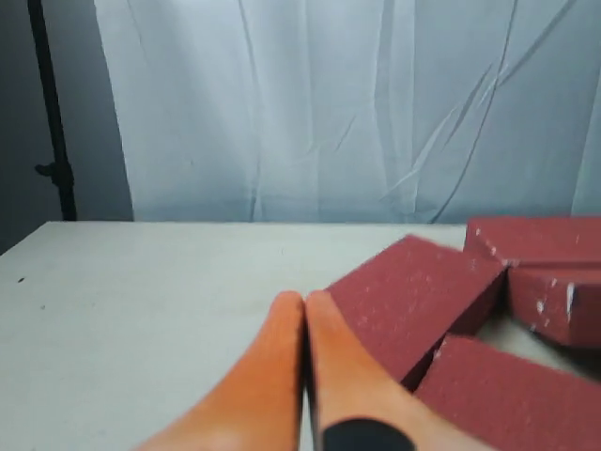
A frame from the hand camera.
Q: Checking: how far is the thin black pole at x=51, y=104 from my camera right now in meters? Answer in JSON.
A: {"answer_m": 0.708}
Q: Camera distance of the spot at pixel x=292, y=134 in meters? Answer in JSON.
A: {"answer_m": 0.721}
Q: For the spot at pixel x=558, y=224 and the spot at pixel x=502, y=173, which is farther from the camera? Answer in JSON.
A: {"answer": "spot at pixel x=502, y=173"}
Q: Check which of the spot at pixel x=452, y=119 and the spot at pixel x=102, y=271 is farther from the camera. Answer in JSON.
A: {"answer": "spot at pixel x=452, y=119"}
